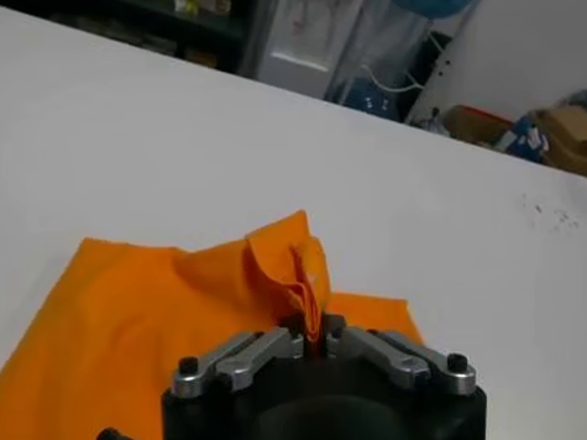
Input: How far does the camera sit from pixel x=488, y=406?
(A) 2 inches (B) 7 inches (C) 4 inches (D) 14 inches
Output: D
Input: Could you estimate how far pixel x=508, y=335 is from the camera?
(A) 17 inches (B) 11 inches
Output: A
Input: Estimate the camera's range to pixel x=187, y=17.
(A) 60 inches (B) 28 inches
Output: A
